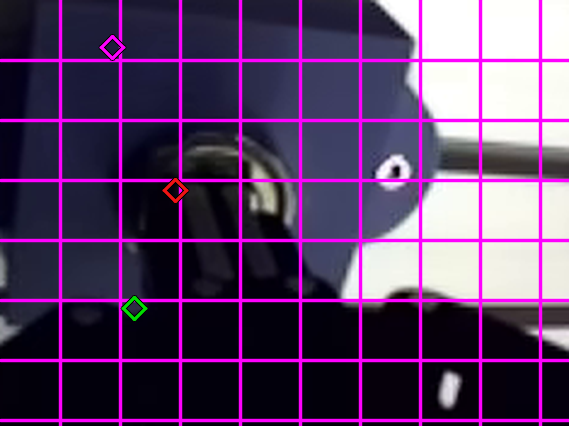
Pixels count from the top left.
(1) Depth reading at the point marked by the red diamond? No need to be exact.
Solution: ~17 cm
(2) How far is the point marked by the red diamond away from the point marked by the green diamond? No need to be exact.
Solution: ~4 cm
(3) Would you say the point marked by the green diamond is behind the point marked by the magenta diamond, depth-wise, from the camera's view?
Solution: yes
